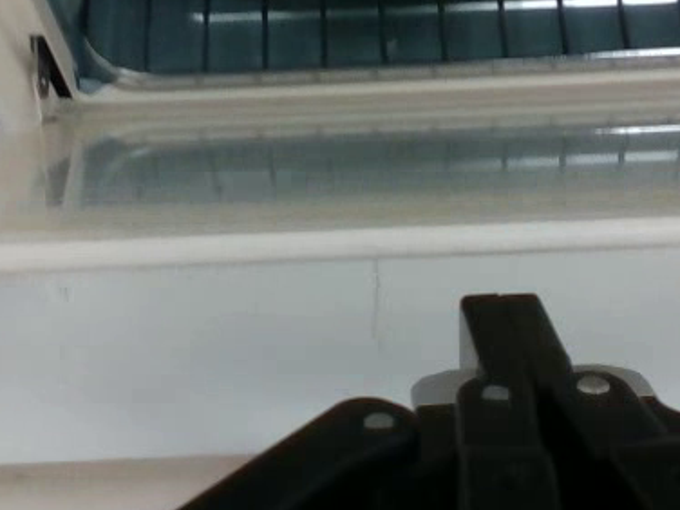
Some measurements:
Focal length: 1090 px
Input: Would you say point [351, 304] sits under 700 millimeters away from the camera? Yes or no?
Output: yes
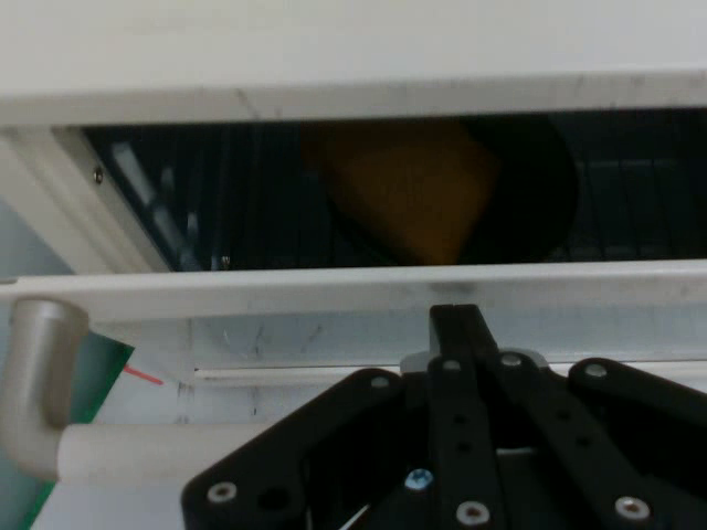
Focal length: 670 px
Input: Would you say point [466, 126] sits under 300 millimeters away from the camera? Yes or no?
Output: no
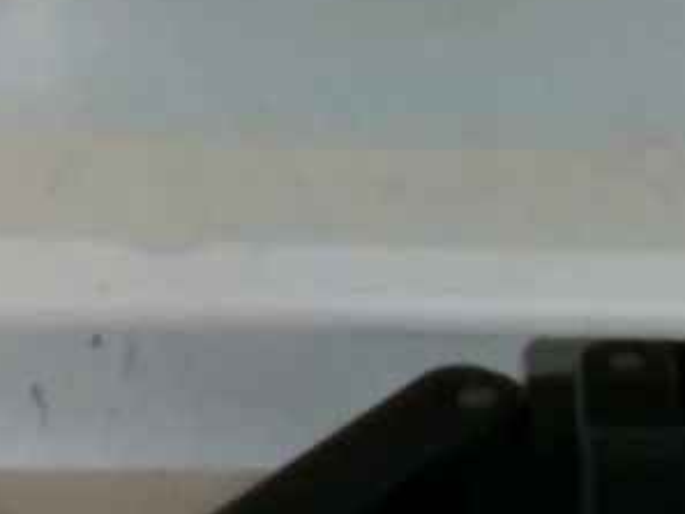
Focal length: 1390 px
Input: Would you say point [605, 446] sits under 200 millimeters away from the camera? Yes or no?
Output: yes
